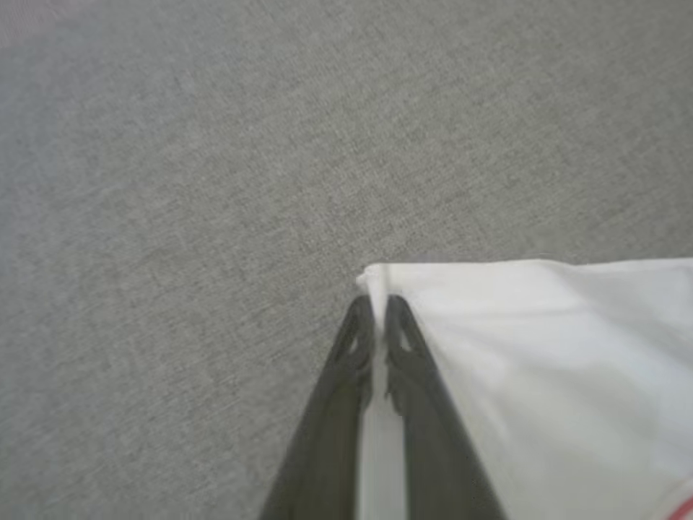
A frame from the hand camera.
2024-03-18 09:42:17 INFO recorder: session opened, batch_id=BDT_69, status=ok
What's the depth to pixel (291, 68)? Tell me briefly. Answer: About 0.12 m.
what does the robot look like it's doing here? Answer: gripping a piece of fabric
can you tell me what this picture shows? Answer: a dark two-fingered gripper is at the corner of a white cloth on a grey woven surface, with a bit of red at the lower right edge.
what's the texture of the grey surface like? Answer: it has a fine woven, fabric-like texture.
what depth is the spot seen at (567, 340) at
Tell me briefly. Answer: 0.09 m from the camera.
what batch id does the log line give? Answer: the batch id is BDT_69.
